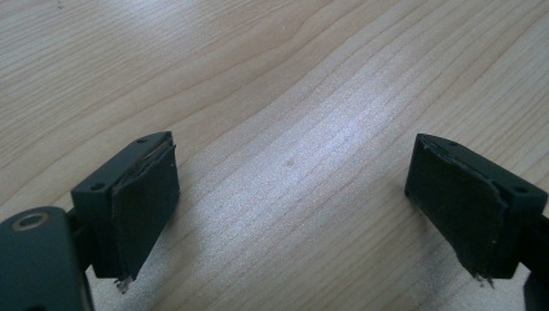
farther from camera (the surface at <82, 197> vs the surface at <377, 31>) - the surface at <377, 31>
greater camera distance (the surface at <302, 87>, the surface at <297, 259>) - the surface at <302, 87>
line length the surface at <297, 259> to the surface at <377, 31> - 11 centimeters
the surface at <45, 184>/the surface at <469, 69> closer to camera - the surface at <45, 184>
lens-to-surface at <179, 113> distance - 11 centimeters
